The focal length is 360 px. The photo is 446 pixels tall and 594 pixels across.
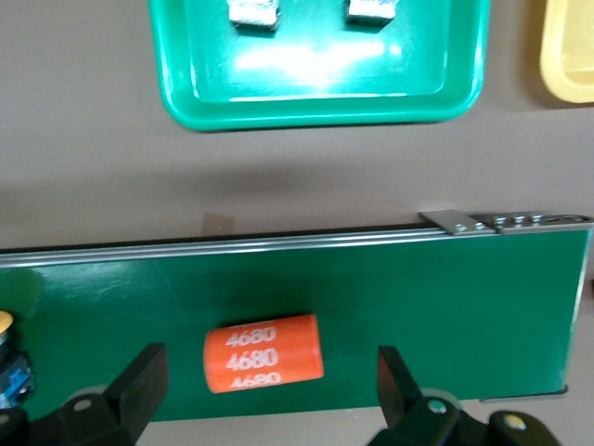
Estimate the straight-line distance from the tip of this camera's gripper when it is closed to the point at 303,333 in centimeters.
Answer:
9.9

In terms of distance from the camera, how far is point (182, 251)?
27.1cm

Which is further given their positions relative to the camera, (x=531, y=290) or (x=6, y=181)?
(x=6, y=181)

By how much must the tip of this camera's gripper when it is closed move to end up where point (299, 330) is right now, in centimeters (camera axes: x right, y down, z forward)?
(1.1, 1.7, 9.7)

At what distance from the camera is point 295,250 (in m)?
0.265

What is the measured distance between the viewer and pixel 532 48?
0.296 metres

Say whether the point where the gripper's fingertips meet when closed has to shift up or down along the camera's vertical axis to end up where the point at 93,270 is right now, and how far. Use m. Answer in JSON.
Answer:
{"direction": "up", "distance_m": 0.025}

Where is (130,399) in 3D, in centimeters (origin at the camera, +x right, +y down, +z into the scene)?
(-5.5, 5.7, 11.7)

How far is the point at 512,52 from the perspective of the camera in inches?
11.66

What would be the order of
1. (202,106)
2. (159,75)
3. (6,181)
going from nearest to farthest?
1. (159,75)
2. (202,106)
3. (6,181)

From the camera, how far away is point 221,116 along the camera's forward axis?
0.286m

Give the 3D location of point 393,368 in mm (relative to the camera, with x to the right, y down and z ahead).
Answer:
(33, 51, 127)

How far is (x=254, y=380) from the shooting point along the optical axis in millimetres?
256

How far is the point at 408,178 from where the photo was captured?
0.324 meters

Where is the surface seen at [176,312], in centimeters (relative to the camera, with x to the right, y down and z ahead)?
(-9.5, 6.8, 27.7)

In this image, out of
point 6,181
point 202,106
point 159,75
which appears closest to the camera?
point 159,75

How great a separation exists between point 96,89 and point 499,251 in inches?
13.71

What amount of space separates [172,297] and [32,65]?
22.1cm

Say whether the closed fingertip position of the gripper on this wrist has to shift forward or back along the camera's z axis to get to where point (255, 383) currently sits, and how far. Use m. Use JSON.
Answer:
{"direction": "forward", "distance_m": 0.094}

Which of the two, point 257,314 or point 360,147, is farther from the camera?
point 360,147

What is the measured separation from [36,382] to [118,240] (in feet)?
0.427

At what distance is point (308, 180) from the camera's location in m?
0.322

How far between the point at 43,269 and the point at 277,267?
0.574 ft

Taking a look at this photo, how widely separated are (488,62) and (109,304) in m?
0.363

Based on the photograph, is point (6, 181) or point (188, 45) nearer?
point (188, 45)

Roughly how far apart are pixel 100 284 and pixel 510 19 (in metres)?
0.386

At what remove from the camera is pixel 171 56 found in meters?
0.273
